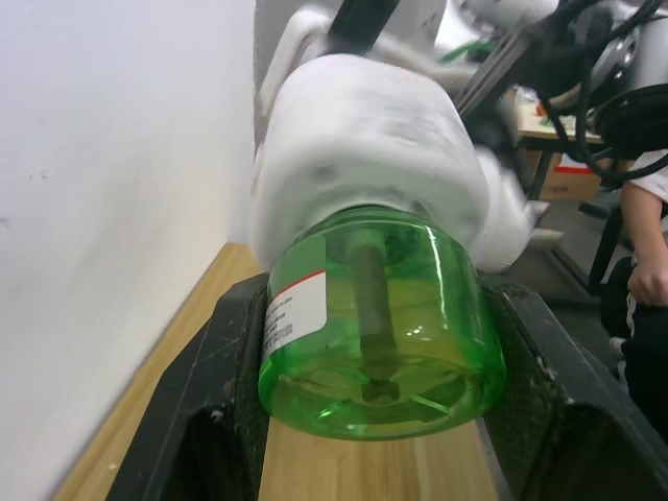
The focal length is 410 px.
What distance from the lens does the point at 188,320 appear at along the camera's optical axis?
441 millimetres

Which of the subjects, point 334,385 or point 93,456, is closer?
point 334,385

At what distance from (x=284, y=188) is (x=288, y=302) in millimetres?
24

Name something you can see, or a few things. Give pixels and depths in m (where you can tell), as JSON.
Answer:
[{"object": "seated person", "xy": [647, 283], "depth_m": 0.920}, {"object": "bottle", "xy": [380, 335]}]

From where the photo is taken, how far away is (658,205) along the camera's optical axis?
37.40 inches

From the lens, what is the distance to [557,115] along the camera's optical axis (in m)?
0.270

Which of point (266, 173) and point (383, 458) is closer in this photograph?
point (266, 173)

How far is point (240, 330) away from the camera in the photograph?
0.223 ft

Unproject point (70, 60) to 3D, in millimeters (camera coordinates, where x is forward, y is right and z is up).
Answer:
(252, -161, 118)

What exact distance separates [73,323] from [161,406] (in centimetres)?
26.1

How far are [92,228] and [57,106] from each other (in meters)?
0.081

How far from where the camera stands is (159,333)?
0.397 metres

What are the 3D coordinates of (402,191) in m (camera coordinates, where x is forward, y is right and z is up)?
(0.082, 0.014, 0.012)

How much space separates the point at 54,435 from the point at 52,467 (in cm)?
2.0

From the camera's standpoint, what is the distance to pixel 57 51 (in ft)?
0.792

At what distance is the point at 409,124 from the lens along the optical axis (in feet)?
0.291

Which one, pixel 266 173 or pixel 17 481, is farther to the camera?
pixel 17 481

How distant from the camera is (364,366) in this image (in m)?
0.062
